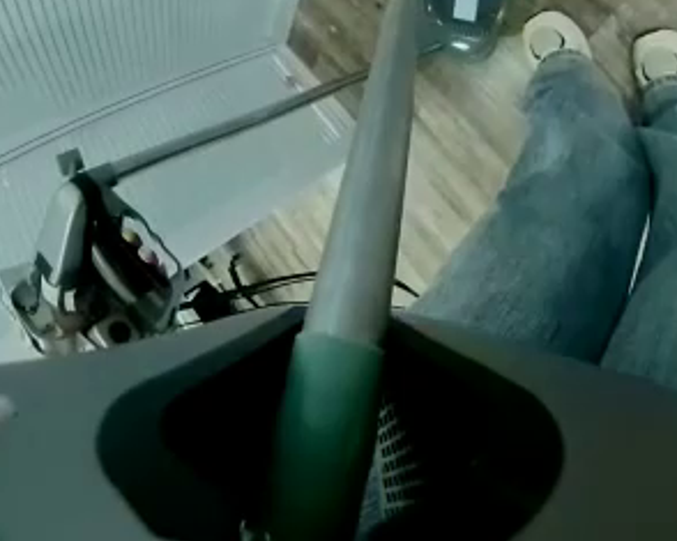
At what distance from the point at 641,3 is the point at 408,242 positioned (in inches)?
37.52

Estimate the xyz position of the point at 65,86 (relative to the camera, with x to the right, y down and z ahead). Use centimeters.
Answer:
(-66.3, -38.2, 62.2)

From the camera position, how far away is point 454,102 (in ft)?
2.305

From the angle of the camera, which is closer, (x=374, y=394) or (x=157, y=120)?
(x=374, y=394)

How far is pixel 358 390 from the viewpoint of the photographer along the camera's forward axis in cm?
9.1

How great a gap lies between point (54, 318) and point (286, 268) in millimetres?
2208

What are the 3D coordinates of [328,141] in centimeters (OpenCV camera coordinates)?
(-3.2, -37.6, 98.0)

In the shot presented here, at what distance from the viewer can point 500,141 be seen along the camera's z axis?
2.267ft

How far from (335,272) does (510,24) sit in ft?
2.207

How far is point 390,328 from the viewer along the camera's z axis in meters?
0.098

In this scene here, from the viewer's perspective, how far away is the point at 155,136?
0.817 m

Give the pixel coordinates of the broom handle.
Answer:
[376, 120]

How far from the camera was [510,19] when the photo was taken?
48.4 centimetres

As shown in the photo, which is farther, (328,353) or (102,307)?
(102,307)

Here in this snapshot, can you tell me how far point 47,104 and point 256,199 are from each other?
0.582m

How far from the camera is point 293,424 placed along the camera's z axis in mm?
89

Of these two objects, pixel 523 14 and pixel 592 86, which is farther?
pixel 523 14

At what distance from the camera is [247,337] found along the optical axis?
0.277ft
